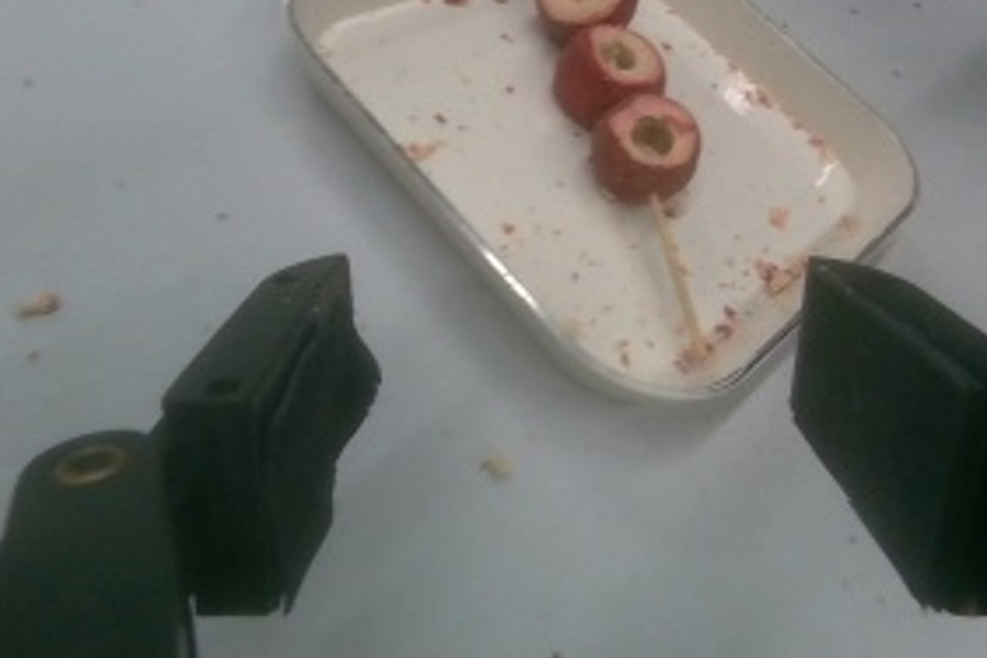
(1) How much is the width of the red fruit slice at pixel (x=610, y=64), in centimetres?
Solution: 3.2
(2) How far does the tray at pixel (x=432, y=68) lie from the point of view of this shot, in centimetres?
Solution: 21.2
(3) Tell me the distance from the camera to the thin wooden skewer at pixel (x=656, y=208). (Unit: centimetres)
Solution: 20.2
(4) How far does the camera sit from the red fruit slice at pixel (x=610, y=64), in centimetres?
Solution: 21.7
